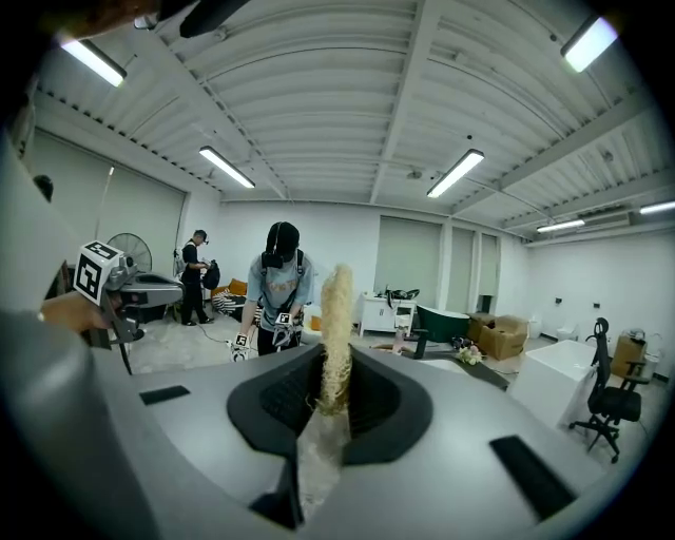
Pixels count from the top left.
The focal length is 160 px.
Point (277, 205) lies at roughly 3.67 meters from the camera.
The front-to-back separation from point (217, 170) back to point (426, 292) is 1.08 meters.
In the depth comparison of point (479, 191) and point (426, 156), the closer one is point (426, 156).
Of point (331, 252) and point (367, 185), nearest the camera position is point (367, 185).
Straight-line distance, point (331, 252) to point (217, 170): 3.01 meters.
